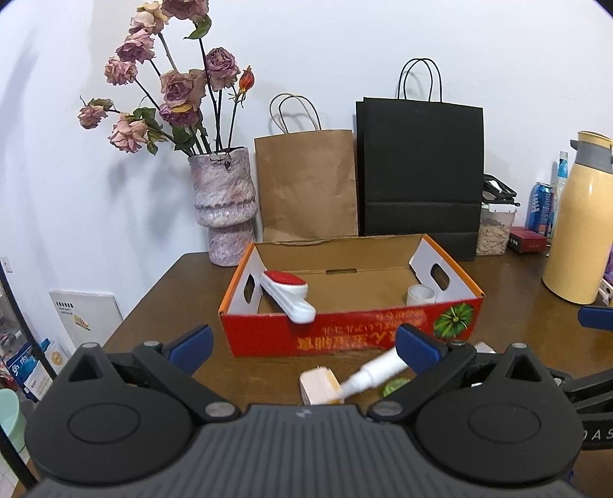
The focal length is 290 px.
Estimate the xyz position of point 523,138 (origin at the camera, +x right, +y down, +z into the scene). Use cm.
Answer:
(55.7, -29.9, 52.4)

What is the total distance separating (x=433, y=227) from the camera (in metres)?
0.525

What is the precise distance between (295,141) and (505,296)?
1.618 ft

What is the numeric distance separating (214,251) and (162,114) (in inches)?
11.91

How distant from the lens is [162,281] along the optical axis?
1.777 ft

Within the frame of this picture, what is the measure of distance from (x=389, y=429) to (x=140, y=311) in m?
0.503

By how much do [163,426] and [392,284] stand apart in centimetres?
47.2

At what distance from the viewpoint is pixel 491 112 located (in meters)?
0.511

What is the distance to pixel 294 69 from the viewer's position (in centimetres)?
51.6

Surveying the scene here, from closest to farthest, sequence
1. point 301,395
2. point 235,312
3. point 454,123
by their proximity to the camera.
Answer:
point 301,395 < point 235,312 < point 454,123

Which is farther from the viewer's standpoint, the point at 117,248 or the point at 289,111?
the point at 117,248

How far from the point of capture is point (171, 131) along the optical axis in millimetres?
493

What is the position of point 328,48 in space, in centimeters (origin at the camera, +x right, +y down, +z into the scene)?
(4.9, -44.0, 48.9)

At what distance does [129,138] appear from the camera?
38.5 cm

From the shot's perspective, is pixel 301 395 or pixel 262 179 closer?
pixel 301 395

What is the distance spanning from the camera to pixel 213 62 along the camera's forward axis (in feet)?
1.160

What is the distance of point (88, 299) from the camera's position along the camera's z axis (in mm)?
794

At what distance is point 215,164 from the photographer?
19.22 inches

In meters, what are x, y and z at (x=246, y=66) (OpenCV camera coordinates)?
(-0.128, -0.410, 0.514)

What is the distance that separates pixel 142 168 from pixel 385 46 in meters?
0.644

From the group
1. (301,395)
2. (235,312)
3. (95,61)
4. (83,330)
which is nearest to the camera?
(301,395)

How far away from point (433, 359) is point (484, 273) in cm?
49.3

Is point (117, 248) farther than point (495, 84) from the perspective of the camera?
Yes
